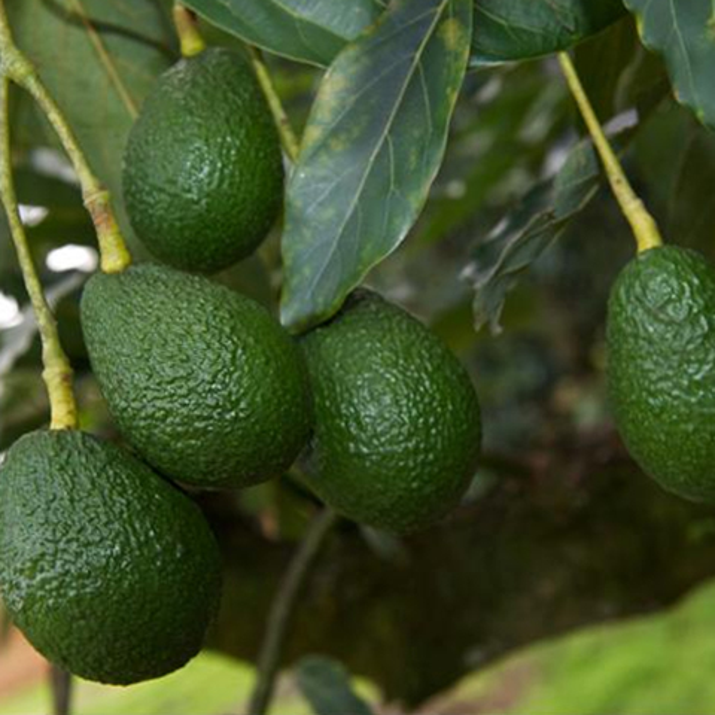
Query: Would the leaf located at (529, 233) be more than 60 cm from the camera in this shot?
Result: yes
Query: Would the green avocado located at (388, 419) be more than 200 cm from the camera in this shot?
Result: no
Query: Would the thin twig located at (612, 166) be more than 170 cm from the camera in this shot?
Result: no
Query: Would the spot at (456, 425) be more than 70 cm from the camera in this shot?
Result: yes
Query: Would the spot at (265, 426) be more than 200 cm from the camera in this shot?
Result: no
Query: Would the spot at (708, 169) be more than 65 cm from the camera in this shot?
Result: yes
